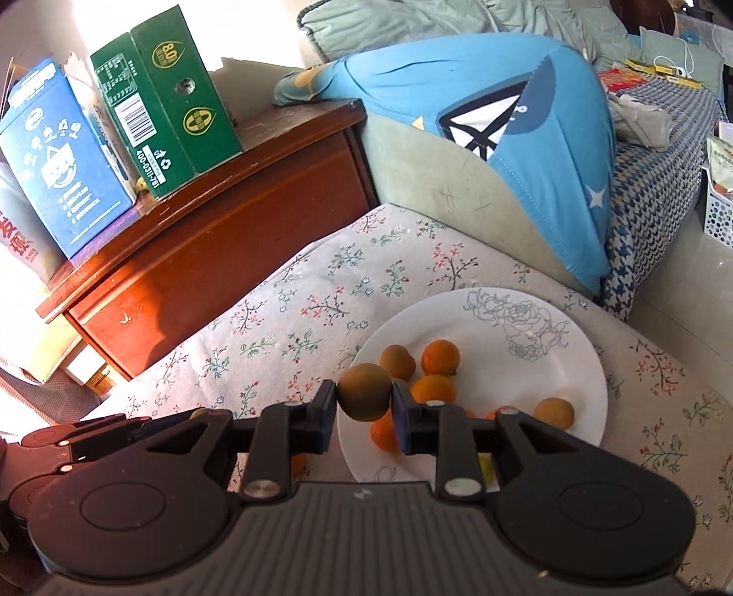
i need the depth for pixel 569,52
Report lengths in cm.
15.9 cm.
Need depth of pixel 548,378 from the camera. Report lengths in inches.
8.8 in.
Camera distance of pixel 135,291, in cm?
35.5 cm.
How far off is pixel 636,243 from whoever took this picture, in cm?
33.9 cm.
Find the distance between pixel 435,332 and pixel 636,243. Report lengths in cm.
32.5 cm.
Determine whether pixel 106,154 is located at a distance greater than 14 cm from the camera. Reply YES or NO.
YES.
